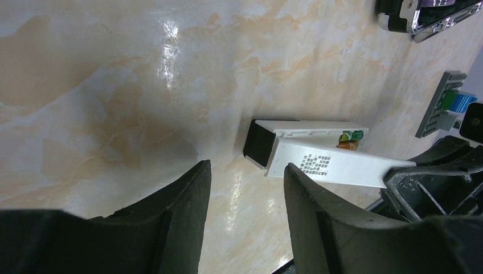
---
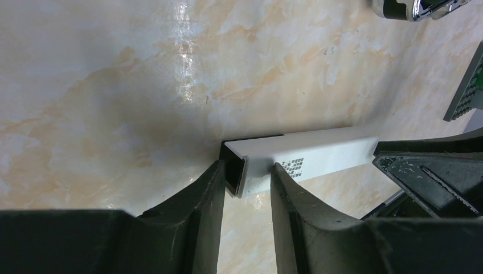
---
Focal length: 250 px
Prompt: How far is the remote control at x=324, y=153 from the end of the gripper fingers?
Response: 66 millimeters.

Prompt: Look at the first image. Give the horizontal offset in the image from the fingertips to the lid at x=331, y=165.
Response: 63 millimeters right.

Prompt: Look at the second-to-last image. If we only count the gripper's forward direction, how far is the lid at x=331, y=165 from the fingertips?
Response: 19 millimeters.

